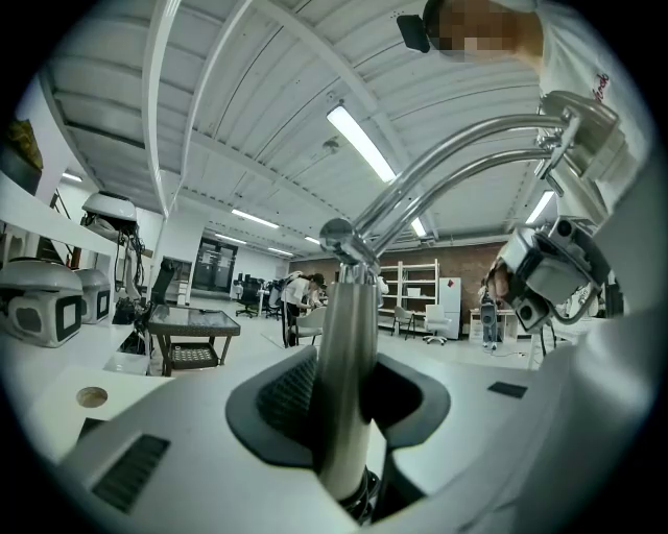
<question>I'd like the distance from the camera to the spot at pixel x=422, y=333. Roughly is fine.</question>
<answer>About 3.52 meters.</answer>
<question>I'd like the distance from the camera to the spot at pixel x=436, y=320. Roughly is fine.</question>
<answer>About 2.99 meters.</answer>
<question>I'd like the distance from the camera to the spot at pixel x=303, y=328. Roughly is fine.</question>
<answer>About 1.88 meters.</answer>
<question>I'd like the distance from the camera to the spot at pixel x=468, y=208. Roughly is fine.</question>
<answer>About 2.57 meters.</answer>
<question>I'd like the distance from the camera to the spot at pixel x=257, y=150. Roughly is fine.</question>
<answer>About 1.91 meters.</answer>
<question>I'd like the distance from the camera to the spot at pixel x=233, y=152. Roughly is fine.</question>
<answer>About 1.83 meters.</answer>
